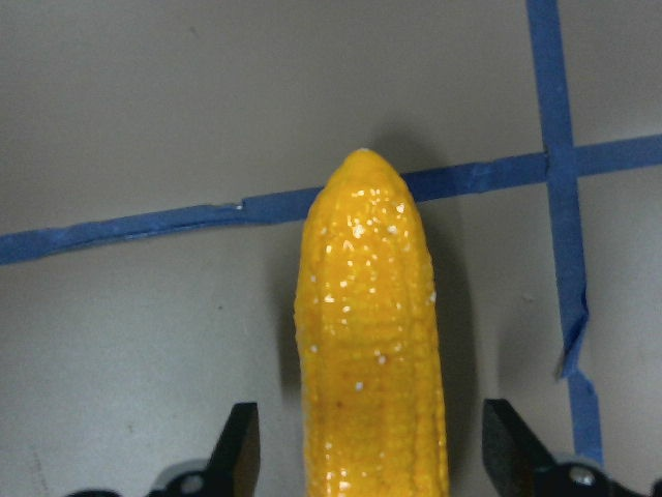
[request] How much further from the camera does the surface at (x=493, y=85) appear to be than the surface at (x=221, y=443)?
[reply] 3.0 cm
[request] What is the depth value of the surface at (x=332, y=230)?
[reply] 13.7 cm
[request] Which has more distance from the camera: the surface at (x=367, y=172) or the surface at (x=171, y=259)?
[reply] the surface at (x=171, y=259)
